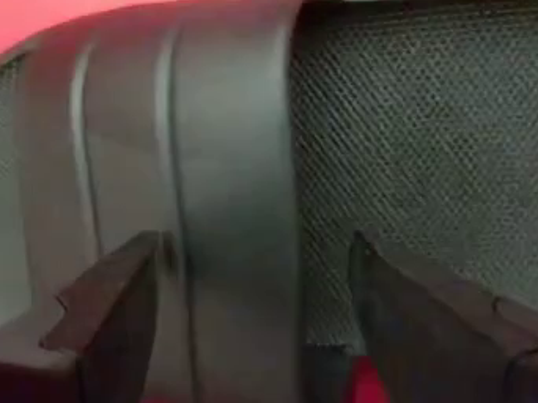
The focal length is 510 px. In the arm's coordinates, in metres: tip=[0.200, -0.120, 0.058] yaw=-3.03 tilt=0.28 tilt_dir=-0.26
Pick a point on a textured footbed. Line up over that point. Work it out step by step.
Textured footbed: at (501, 114)
Where the gripper would land: (252, 251)
Offset right in the image ≈ 0.049 m
Offset up in the image ≈ 0.030 m
Image right, in the arm's axes = (cos(yaw), sin(yaw)) = (cos(-3.03), sin(-3.03)) = (-0.994, -0.111)
Image up, in the arm's axes = (-sin(yaw), cos(yaw)) = (0.111, -0.994)
Move = offset right · image right + offset up · image up = 0.049 · (-0.994, -0.111) + 0.030 · (0.111, -0.994) = (-0.045, -0.035) m
Goal = tip + move = (0.200, -0.120) + (-0.045, -0.035) = (0.155, -0.155) m
Length of the move = √((-0.045)² + (-0.035)²) = 0.057 m
Lined up already (within 0.02 m)? 0.057 ≥ 0.02, so no
